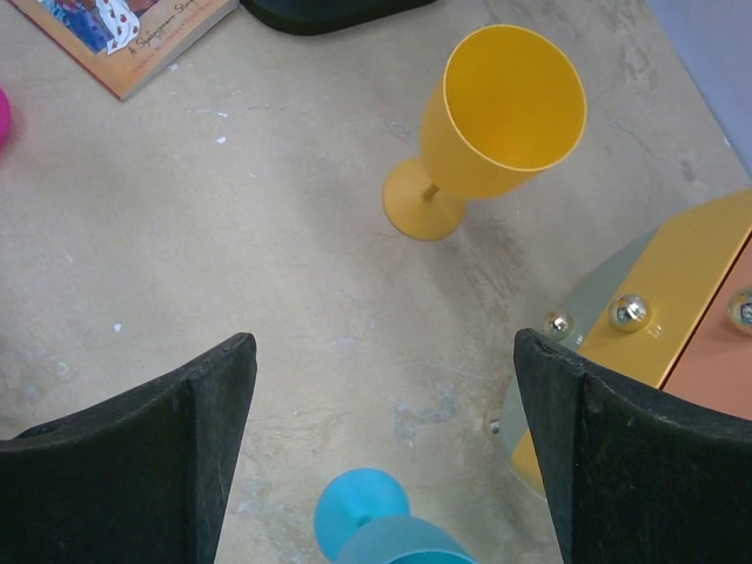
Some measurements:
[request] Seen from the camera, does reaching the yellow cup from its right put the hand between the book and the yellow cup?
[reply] no
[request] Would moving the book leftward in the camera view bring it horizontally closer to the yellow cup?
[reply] no
